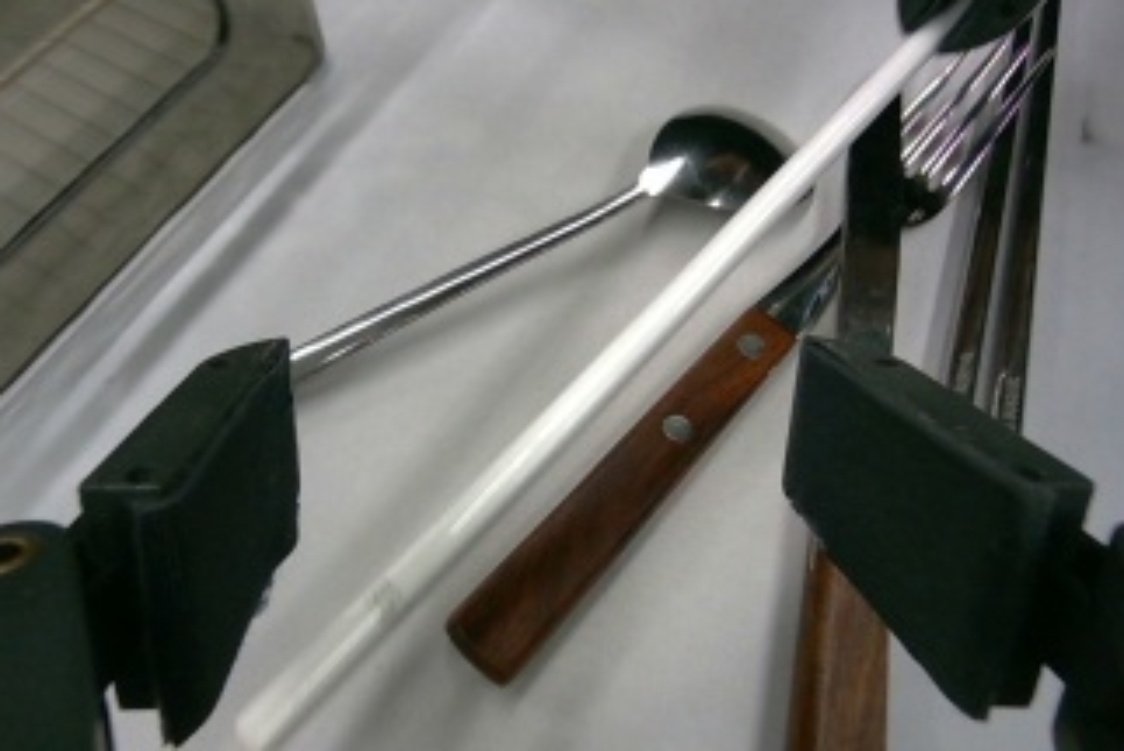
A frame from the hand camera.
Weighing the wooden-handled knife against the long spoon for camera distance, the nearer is the wooden-handled knife.
